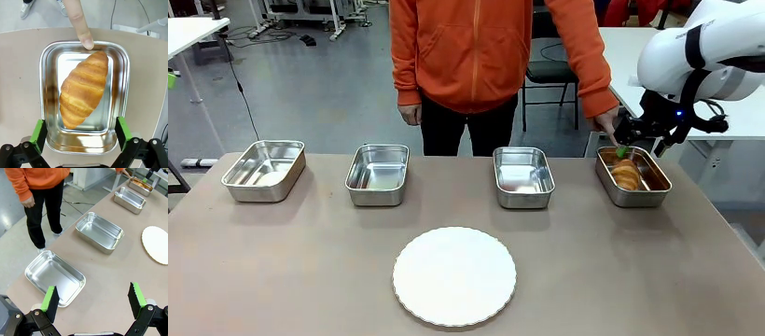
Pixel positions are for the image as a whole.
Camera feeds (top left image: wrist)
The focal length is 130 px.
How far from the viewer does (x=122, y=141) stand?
10.8 cm

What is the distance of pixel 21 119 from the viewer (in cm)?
25.0

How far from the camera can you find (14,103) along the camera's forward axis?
0.795ft

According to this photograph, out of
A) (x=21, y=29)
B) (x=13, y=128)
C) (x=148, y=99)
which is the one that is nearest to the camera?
(x=148, y=99)

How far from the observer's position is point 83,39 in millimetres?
153

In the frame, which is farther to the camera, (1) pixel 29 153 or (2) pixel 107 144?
(2) pixel 107 144

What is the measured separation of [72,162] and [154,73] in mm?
279

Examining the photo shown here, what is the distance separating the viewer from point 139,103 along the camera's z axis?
23.8 centimetres

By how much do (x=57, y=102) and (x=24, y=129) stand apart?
0.364 ft

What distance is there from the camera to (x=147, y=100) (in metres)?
0.236

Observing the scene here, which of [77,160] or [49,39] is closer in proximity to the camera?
[49,39]

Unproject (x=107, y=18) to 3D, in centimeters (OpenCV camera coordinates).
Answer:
(21.2, -57.2, 100.3)

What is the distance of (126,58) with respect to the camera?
167 millimetres

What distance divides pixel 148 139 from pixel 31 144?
0.889 feet

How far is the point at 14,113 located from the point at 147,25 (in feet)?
3.057

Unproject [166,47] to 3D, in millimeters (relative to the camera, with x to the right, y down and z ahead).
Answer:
(170, -76, 214)

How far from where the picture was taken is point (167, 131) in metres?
1.223
